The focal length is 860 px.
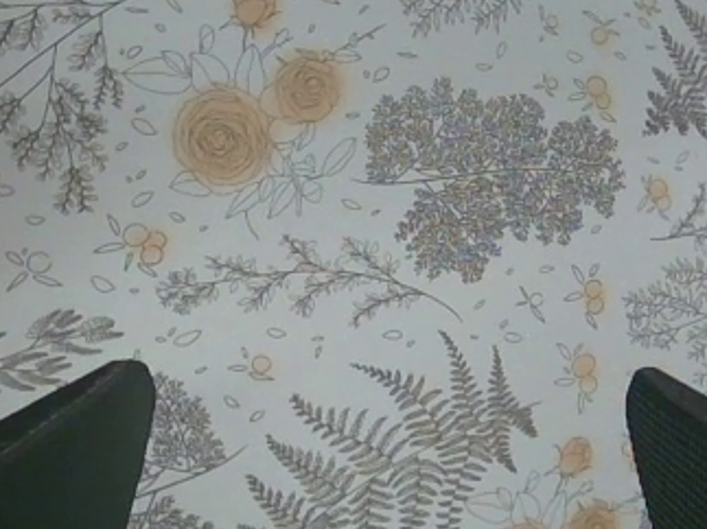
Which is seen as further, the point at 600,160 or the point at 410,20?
the point at 600,160

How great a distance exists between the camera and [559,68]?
0.395 m

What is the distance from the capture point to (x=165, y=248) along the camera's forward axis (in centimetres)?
34.0

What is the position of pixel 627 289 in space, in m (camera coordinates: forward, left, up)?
(0.411, -0.133, -0.012)

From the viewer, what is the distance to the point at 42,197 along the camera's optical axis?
32.5 cm

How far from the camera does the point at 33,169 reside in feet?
1.063

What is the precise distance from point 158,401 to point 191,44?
14.1 centimetres

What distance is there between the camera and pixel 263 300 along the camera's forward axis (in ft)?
1.160

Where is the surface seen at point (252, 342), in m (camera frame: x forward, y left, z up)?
(0.353, 0.041, -0.032)

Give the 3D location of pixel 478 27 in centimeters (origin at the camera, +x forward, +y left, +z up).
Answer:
(38.1, -5.6, 10.5)

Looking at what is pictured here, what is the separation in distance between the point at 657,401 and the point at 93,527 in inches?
3.36

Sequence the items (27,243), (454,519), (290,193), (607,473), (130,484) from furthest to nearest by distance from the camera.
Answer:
(607,473) → (454,519) → (290,193) → (27,243) → (130,484)

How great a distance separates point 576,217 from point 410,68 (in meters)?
0.106

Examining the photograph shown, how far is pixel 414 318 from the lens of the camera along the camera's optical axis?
0.376 meters

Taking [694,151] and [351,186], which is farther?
[694,151]

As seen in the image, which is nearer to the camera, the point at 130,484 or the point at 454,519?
the point at 130,484

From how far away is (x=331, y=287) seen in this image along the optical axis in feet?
1.190

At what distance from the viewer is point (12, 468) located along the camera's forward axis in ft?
0.323

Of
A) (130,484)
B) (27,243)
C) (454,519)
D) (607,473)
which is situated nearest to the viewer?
(130,484)

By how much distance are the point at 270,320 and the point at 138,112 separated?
0.097 metres

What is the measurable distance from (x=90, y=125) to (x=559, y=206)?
0.208 meters

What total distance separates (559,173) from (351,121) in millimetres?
104

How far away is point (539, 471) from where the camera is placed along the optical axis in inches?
15.71
